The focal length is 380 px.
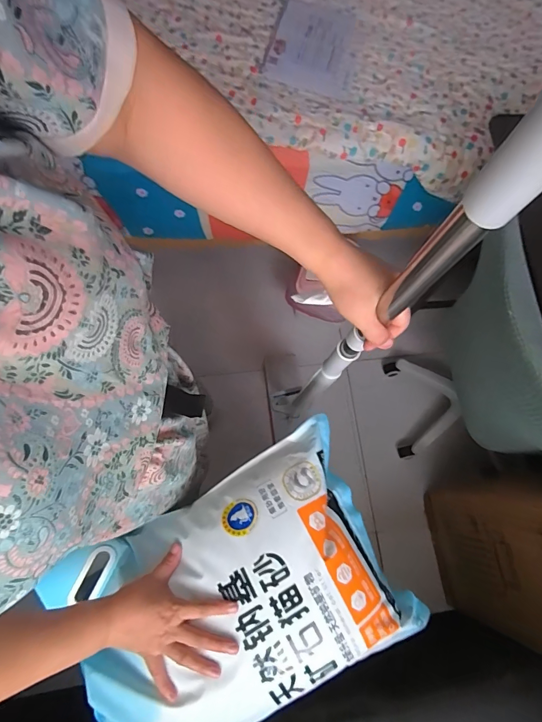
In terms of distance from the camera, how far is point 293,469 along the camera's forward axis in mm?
541

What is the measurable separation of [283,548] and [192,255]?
134.4 cm

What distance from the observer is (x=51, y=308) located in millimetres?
236

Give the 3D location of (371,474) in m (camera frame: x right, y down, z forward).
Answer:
(0.370, 0.420, 1.337)

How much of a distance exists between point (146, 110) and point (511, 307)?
22.32 inches

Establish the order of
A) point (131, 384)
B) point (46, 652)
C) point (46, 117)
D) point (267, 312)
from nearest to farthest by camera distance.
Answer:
1. point (46, 117)
2. point (131, 384)
3. point (46, 652)
4. point (267, 312)

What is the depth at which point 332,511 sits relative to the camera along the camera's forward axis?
1.751 feet

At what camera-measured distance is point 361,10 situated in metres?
1.177

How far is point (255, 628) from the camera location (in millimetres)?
449

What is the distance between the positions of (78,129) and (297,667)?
0.580 meters

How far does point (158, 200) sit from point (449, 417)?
3.529 feet

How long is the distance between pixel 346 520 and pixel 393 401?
2.928 ft

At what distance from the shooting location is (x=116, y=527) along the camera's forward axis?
453 mm

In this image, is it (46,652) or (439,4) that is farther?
(439,4)

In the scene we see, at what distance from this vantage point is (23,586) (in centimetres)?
25.0

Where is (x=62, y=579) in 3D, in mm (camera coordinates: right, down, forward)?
(-279, 297, 505)

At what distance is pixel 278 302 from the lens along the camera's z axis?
5.219ft

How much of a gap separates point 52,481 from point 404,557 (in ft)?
4.365

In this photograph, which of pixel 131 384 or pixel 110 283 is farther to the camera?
pixel 131 384

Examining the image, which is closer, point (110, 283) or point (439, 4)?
point (110, 283)

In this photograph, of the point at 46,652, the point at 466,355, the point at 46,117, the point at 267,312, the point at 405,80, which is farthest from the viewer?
the point at 267,312

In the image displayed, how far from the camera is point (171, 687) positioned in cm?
43.9

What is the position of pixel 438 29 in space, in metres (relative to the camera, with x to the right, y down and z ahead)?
(0.476, -0.917, 1.156)
